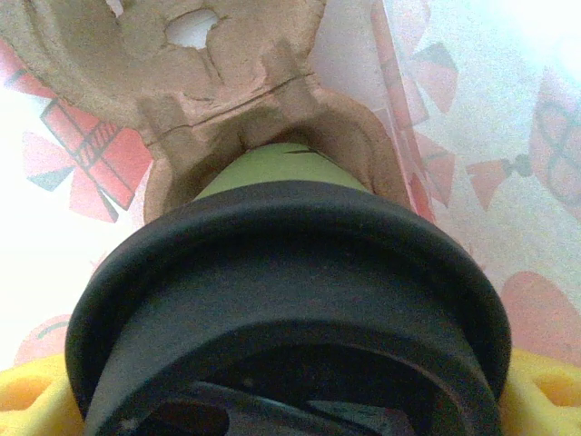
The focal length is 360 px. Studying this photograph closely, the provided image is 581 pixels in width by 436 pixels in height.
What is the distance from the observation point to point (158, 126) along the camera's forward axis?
0.130 m

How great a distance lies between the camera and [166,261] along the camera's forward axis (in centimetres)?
6.3

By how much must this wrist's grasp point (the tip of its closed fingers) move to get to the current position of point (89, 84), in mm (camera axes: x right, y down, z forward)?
(-71, -83, 30)

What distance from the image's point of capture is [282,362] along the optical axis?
0.067 metres

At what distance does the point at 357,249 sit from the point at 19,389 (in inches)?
2.75

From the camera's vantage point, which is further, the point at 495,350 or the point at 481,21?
the point at 481,21

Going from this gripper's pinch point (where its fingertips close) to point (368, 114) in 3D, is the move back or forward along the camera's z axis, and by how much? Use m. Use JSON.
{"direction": "forward", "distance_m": 0.044}

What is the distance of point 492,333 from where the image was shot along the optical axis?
6.7cm

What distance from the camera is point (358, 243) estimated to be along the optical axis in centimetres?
6.3

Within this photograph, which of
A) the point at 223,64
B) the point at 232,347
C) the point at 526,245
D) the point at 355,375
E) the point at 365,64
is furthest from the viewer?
the point at 526,245

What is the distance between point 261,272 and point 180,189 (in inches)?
3.87

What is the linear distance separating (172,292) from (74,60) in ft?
0.342

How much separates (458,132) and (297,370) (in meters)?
0.151

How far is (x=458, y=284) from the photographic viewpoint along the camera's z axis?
0.214 ft

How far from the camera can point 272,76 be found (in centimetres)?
12.8

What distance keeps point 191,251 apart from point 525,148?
17.7 centimetres

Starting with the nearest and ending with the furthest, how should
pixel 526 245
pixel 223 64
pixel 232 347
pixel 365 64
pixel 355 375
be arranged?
1. pixel 232 347
2. pixel 355 375
3. pixel 223 64
4. pixel 365 64
5. pixel 526 245

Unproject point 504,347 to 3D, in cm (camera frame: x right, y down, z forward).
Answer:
(4.1, 2.4, 6.8)

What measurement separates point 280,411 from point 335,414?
0.040ft

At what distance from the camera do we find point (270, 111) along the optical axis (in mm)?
132

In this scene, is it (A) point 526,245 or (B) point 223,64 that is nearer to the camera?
(B) point 223,64

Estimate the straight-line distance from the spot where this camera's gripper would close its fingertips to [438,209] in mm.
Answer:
131

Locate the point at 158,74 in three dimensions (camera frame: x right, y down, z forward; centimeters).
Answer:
(-5.2, -5.9, 14.1)

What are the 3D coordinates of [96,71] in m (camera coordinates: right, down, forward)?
(-0.070, -0.054, 0.127)

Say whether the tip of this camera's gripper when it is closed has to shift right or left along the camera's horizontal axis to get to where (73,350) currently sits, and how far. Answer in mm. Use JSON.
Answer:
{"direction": "left", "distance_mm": 41}

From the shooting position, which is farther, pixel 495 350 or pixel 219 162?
pixel 219 162

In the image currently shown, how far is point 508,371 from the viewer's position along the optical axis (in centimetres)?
7.0
